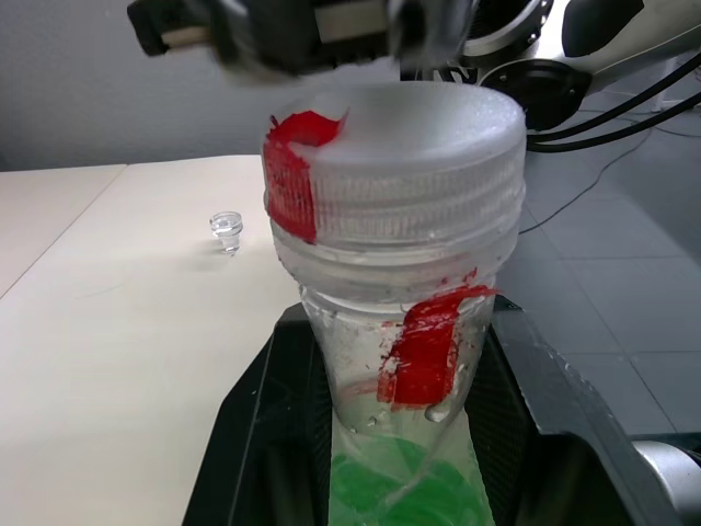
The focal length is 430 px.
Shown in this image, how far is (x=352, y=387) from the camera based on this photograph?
0.070 meters

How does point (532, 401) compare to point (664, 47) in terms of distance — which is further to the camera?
point (664, 47)

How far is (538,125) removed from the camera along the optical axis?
0.961 ft

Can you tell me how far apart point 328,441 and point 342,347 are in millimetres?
16

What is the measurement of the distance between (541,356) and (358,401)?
0.030 meters

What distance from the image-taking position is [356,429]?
7.7cm

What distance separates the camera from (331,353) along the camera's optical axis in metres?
0.068

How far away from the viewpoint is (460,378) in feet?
0.224

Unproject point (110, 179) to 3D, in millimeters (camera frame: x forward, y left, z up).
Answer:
(567, 319, 109)

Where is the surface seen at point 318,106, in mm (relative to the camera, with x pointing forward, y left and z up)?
(65, 5, 23)

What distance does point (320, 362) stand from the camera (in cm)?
6.9

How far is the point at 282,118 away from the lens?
0.208 ft

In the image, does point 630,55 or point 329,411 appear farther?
point 630,55

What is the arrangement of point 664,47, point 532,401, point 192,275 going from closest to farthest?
point 532,401 → point 664,47 → point 192,275

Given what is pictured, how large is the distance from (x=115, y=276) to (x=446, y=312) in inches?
15.21

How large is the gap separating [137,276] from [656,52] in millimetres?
402

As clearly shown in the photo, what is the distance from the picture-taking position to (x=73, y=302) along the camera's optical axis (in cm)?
34.9

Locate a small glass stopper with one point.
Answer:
(227,227)
